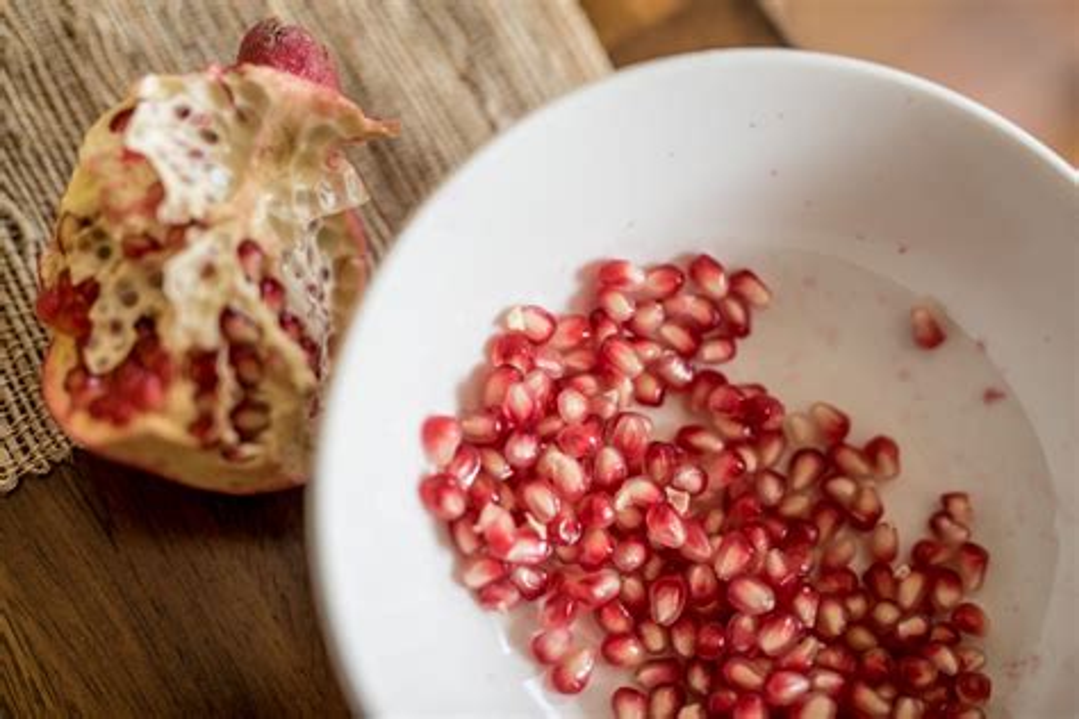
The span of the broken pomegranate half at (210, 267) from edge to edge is 6.5 cm.
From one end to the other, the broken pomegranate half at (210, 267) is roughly 10.0 cm.
